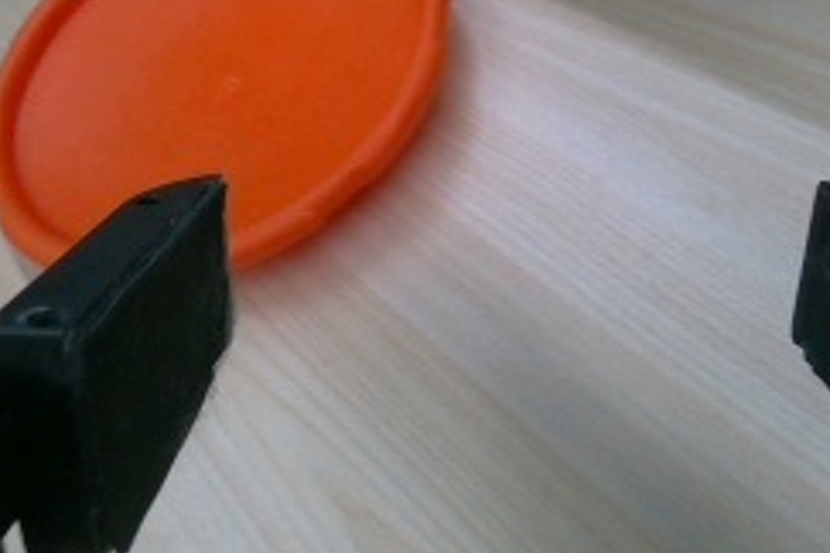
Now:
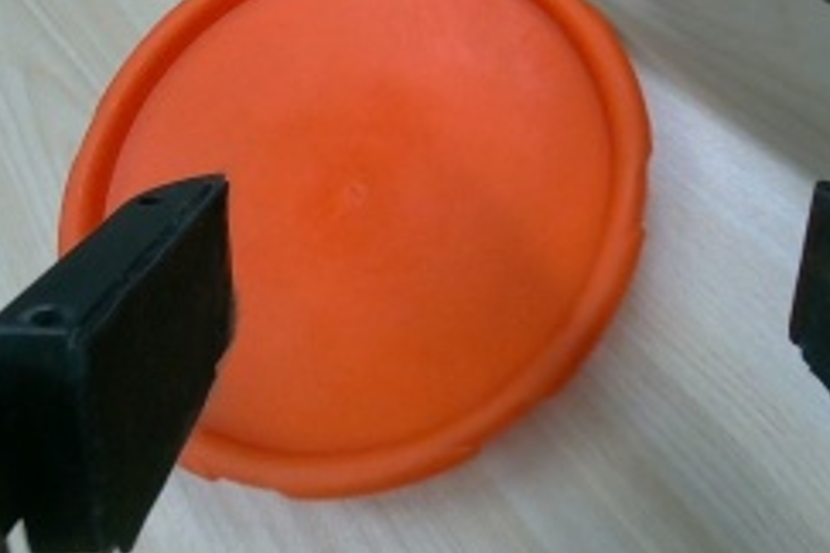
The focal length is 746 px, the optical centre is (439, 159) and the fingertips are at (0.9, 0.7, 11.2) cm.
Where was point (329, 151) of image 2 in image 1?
[208, 59]
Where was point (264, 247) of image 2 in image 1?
[157, 135]
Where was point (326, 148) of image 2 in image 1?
[205, 57]
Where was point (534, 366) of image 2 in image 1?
[364, 143]
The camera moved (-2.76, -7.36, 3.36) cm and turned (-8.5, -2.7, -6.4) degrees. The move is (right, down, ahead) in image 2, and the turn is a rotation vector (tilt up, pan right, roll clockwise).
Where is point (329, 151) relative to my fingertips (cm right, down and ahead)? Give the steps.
Same point in image 1: (208, 59)
Lens distortion: small
Corrected for the turn = (208, 59) rotated by (8.5, 2.7, 6.4) degrees = (258, -79)
Shift in y = -79 − 151 = -230 px
Pixels from centre = -79 − 159 = -238 px
Depth = (focal length × move down − pixels from centre × move ahead) ÷ shift = (746 × (-7.36) − (-238) × 3.36) ÷ (-230) = (-5490.56 − (-799.68)) ÷ (-230) = -4690.88 ÷ (-230) = 20.4 cm
Right of the camera = (x − centre x) × depth ÷ focal length = (329 − 439) × 20.4 ÷ 746 = -3.0 cm
Down from the camera = (y − centre y) × depth ÷ focal length = (151 − 159) × 20.4 ÷ 746 = -0.2 cm
From the fingertips = (right, down, depth) − fingertips = (-3.0, -0.2, 20.4) − (0.9, 0.7, 11.2) = (-3.9, -0.9, 9.2) cm
Between the fingers? no
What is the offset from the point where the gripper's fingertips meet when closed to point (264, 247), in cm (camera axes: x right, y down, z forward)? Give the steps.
Same point in image 1: (157, 135)
Lens distortion: small
Corrected for the turn = (157, 135) rotated by (8.5, 2.7, 6.4) degrees = (202, -5)
Shift in y = -5 − 247 = -252 px
Pixels from centre = -5 − 159 = -164 px
Depth = (focal length × move down − pixels from centre × move ahead) ÷ shift = (746 × (-7.36) − (-164) × 3.36) ÷ (-252) = (-5490.56 − (-551.04)) ÷ (-252) = -4939.52 ÷ (-252) = 19.6 cm
Right of the camera = (x − centre x) × depth ÷ focal length = (264 − 439) × 19.6 ÷ 746 = -4.6 cm
Down from the camera = (y − centre y) × depth ÷ focal length = (247 − 159) × 19.6 ÷ 746 = 2.3 cm
From the fingertips = (right, down, depth) − fingertips = (-4.6, 2.3, 19.6) − (0.9, 0.7, 11.2) = (-5.5, 1.6, 8.4) cm
Between the fingers? no
